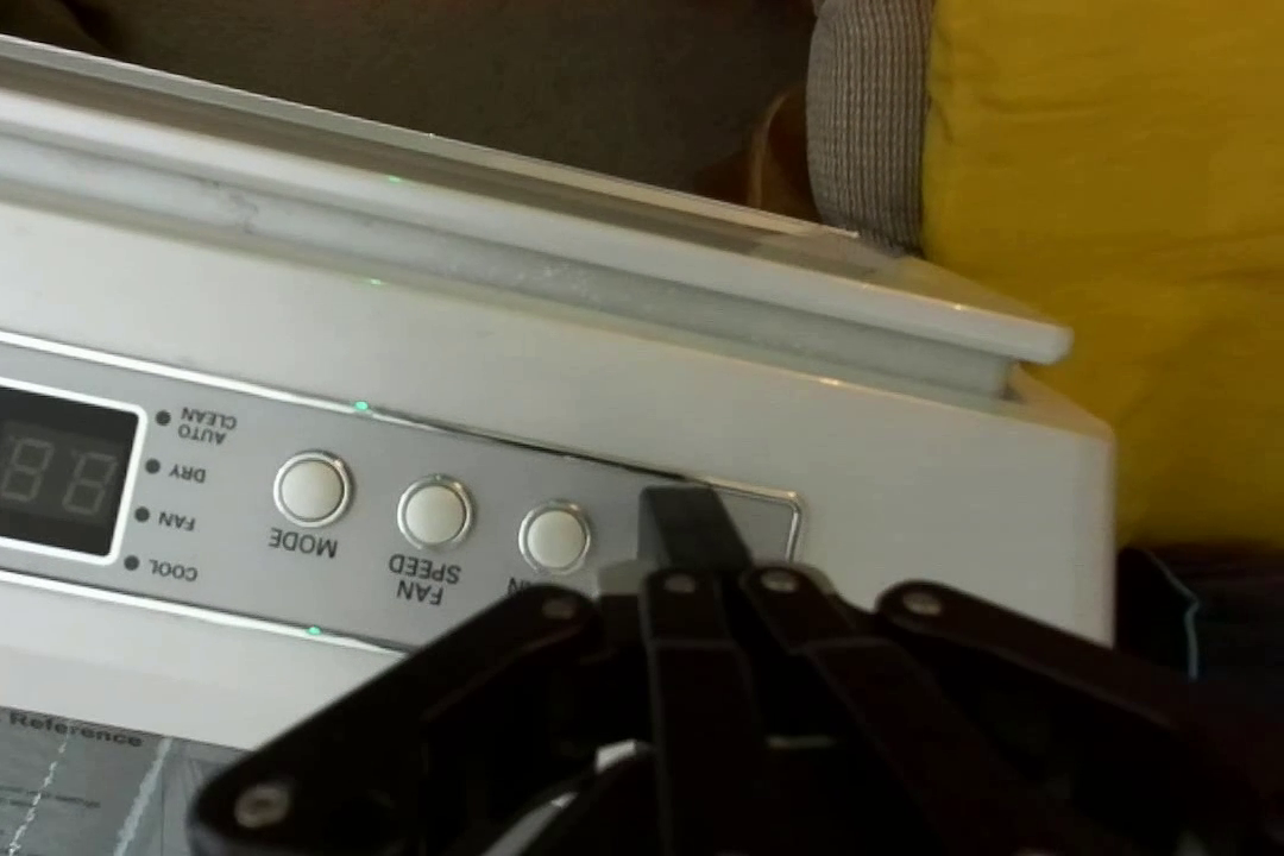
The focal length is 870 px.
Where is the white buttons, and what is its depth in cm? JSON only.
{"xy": [433, 513], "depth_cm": 18.5}
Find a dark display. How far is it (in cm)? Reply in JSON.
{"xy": [23, 464], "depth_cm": 17.9}
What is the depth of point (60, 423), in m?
0.180
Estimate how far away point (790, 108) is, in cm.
60.9
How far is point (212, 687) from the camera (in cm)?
18.4
